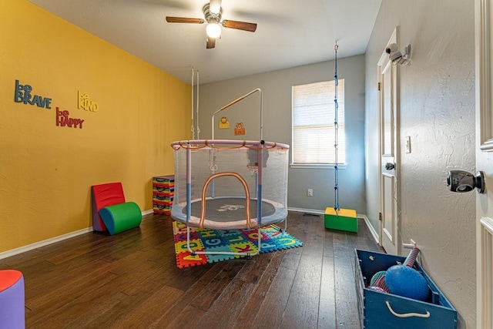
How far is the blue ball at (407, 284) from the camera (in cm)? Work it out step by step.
Edges: (384, 276), (429, 287)
Actual size: about 24.1 cm
Apparent size = sqrt((429 - 384)^2 + (287 - 276)^2) = 46 px
Focal length: about 200 px
Distance from the camera = focal length * actual size / apparent size = 200 * 24.1 / 46 = 104.8 cm
